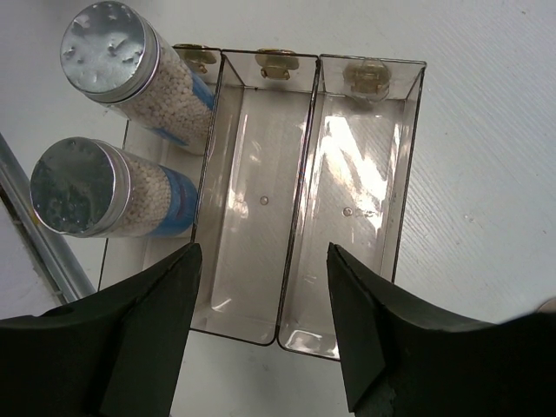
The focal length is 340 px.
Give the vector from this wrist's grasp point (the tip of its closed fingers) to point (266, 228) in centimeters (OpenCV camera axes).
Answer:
(-0.5, -0.3, 17.5)

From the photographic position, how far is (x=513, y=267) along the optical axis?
0.936ft

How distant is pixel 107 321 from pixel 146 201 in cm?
16.1

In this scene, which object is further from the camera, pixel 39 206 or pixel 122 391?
pixel 39 206

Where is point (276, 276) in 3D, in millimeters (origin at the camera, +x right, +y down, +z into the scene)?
(-2, 59, 320)

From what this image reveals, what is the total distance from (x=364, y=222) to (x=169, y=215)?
0.169m

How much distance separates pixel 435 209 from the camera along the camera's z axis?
300 millimetres

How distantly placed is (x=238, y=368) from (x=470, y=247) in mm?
237

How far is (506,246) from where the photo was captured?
28.7 centimetres

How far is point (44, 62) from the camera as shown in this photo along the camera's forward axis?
383 millimetres

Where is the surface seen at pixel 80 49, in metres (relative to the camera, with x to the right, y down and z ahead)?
(-0.116, -0.096, 0.197)

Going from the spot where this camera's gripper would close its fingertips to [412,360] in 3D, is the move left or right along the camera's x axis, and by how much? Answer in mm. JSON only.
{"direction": "right", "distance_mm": 29}

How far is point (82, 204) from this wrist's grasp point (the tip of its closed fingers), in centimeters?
11.3

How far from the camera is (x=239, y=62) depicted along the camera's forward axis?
0.291 m

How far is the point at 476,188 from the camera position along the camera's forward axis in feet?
0.968

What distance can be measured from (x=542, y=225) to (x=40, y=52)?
542 millimetres

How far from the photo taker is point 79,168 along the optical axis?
191mm

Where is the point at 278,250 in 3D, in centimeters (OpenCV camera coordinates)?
(0.0, 3.5, 32.1)

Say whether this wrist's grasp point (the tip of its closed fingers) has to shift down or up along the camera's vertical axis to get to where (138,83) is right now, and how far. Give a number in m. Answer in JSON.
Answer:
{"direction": "up", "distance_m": 0.092}

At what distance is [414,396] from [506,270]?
281 millimetres

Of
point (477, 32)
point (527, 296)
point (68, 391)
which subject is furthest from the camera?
point (477, 32)

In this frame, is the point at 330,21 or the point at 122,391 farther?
the point at 330,21

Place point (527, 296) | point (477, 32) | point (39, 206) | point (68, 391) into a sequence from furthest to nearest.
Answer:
point (477, 32) > point (527, 296) > point (39, 206) > point (68, 391)

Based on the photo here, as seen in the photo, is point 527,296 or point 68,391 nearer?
point 68,391

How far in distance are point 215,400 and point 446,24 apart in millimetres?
413

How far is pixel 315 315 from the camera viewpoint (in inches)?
12.25

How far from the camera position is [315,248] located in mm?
315
